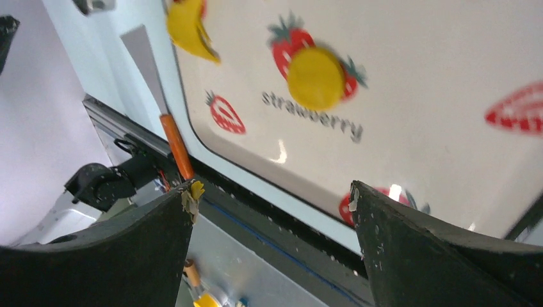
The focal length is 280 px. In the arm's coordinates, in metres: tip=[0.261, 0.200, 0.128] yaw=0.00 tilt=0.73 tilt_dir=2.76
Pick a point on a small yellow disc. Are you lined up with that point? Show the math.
Small yellow disc: pixel (316, 77)
Where the gripper would land, going straight down: (364, 111)
Offset right in the picture ≈ -0.044 m
Offset up in the picture ≈ 0.019 m
Picture right, in the arm's axes = (cos(yaw), sin(yaw)) = (cos(0.00), sin(0.00)) = (1.000, 0.000)
Picture up, in the arm's axes = (-sin(yaw), cos(yaw)) = (0.000, 1.000)
Move = offset right · picture right + offset up · picture up = -0.044 · (1.000, 0.000) + 0.019 · (0.000, 1.000) = (-0.044, 0.019) m
New position = tip + move = (0.261, 0.200) + (-0.044, 0.019) = (0.217, 0.219) m
Distance to move = √((-0.044)² + 0.019²) = 0.048 m
Lined up (within 0.02 m)? 0.048 ≥ 0.02, so no
